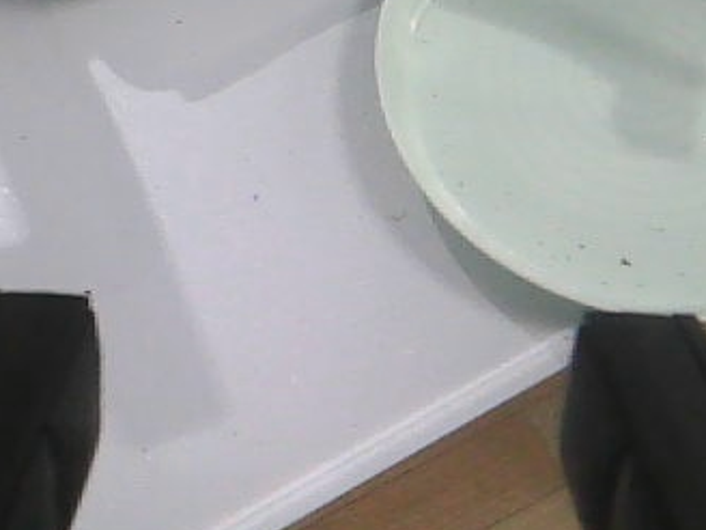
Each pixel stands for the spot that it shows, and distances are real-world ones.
[INFO] range pixel (132, 106) to pixel (648, 74): 181 millimetres
[INFO] depth at pixel (39, 48): 380 millimetres
[INFO] pixel (248, 487) range from camera: 326 millimetres
[INFO] pixel (214, 406) → pixel (360, 61) length: 130 millimetres
[INFO] viewer distance to pixel (360, 61): 373 millimetres
